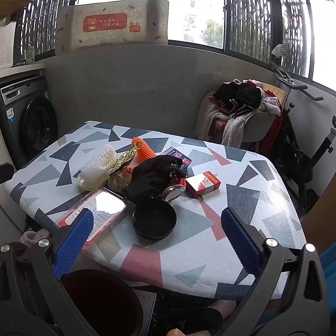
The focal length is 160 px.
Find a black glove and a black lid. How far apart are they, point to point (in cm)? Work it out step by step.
Black glove: at (152, 178), depth ≈ 36.9 cm
Black lid: at (154, 220), depth ≈ 34.0 cm
Offset in the image plane ≈ 9.2 cm
Depth offset = 36.9 - 34.0 = 2.9 cm
Total distance = sqrt(offset in the image plane^2 + depth offset^2) = sqrt(9.2^2 + 2.9^2) = 9.6 cm
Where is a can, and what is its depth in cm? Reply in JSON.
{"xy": [174, 192], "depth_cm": 36.7}
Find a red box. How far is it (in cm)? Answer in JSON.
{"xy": [202, 184], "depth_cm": 42.0}
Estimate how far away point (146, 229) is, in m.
0.323
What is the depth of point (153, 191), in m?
0.354
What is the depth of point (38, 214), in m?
0.324
